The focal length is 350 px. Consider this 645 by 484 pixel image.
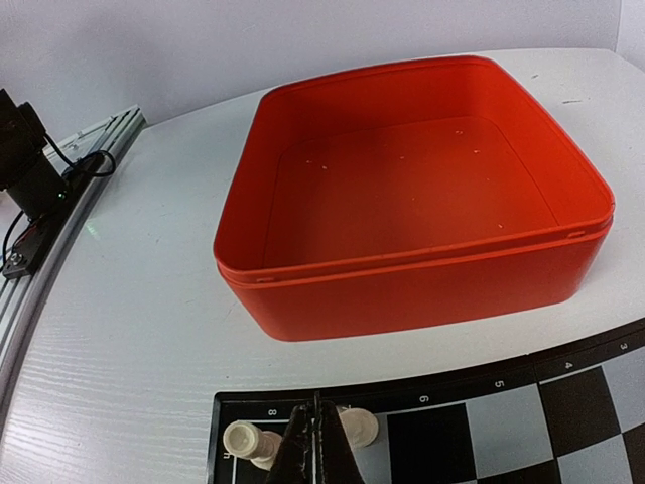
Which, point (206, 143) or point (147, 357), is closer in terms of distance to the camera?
point (147, 357)

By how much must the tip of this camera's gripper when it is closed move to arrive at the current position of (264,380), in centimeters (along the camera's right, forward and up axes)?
(-2.5, 6.9, -1.7)

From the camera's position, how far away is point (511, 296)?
0.140 metres

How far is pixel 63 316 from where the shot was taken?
0.231 metres

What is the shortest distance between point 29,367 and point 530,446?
0.332 metres

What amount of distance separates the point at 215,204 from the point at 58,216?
20.4 cm

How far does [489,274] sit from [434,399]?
0.055m

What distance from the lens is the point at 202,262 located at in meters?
0.229

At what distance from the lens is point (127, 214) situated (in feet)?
0.986

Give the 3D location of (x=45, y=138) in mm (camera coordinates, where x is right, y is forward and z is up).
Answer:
(-293, 287, 113)

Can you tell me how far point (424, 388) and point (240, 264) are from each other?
10.5cm

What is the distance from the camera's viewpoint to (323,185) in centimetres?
24.8

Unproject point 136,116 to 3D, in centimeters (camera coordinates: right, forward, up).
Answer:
(-26.6, 44.7, 18.7)

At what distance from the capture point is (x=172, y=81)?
1.362 ft

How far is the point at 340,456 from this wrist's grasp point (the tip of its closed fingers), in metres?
0.028

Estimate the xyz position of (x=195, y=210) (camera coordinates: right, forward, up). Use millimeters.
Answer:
(-99, 273, 26)

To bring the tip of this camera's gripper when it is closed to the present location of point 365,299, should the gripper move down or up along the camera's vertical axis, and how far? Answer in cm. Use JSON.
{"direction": "up", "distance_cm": 2.8}

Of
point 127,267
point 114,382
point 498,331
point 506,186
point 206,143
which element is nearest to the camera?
point 498,331

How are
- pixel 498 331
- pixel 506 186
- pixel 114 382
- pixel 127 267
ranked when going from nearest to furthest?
1. pixel 498 331
2. pixel 114 382
3. pixel 506 186
4. pixel 127 267

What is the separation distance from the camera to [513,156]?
0.721 feet

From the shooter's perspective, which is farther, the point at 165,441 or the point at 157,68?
the point at 157,68

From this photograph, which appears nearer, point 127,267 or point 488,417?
point 488,417

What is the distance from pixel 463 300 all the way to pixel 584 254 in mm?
59

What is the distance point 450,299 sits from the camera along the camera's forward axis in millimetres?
140

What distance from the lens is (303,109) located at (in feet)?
0.880

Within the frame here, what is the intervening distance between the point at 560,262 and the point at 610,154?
0.565 ft

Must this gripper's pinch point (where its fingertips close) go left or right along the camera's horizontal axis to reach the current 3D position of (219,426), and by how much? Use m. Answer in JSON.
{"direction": "left", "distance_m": 0.042}
